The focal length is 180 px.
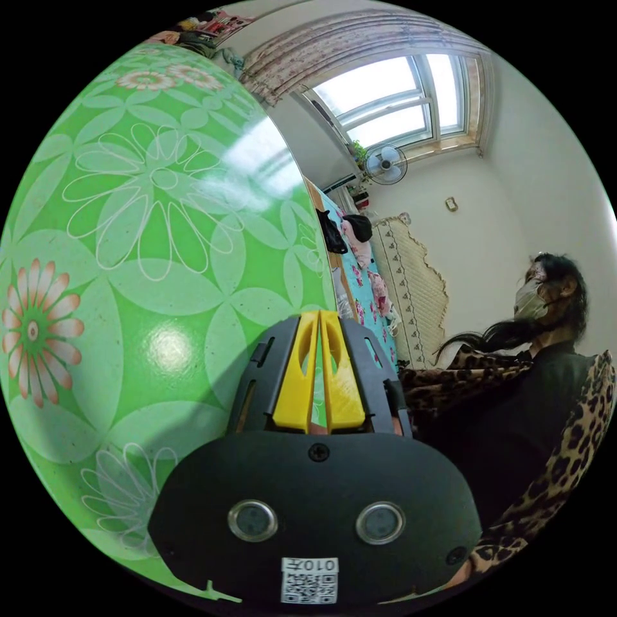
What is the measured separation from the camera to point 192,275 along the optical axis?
0.486 ft

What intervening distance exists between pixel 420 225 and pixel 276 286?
2757 millimetres

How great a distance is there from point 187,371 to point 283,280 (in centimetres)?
17.9

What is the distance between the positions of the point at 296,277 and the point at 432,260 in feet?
8.237

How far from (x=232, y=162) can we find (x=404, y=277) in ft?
8.020

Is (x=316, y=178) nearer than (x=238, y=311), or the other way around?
(x=238, y=311)

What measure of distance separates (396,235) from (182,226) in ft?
9.033

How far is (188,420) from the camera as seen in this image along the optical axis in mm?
115

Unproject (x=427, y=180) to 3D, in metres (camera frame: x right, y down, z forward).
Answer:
(1.769, -2.059, 1.945)

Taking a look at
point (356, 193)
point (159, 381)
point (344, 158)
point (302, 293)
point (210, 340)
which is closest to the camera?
point (159, 381)

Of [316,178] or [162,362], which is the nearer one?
[162,362]

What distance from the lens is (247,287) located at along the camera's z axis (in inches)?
8.03

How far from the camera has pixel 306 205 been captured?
384mm

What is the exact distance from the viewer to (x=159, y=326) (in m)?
0.115

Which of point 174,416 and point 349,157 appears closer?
point 174,416

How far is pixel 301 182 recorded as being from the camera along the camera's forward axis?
1.294 feet

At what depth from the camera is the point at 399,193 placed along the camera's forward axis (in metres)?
2.245

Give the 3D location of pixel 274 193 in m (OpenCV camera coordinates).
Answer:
(-0.069, -0.229, 0.290)

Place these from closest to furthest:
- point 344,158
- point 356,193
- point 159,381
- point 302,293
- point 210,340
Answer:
point 159,381, point 210,340, point 302,293, point 344,158, point 356,193

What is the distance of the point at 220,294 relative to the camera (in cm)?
17.2

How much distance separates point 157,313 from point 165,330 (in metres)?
0.016

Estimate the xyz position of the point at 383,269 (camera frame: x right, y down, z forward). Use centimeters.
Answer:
(99.0, -63.2, 234.1)

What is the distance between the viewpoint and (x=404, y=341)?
2.208 meters
